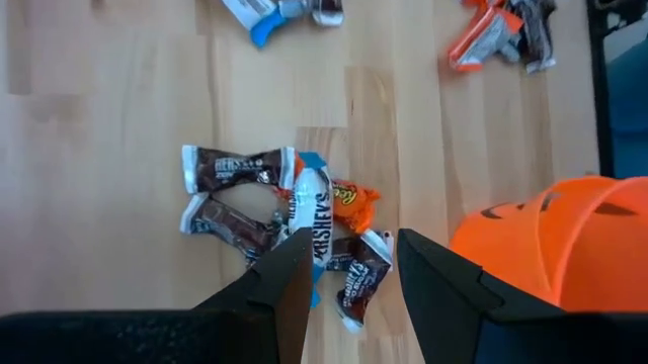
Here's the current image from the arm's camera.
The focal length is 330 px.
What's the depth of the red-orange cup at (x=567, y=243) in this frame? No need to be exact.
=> 17 cm.
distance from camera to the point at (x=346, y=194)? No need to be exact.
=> 24 cm.
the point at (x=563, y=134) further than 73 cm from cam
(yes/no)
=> No.
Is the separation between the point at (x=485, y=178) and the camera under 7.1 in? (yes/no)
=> No.
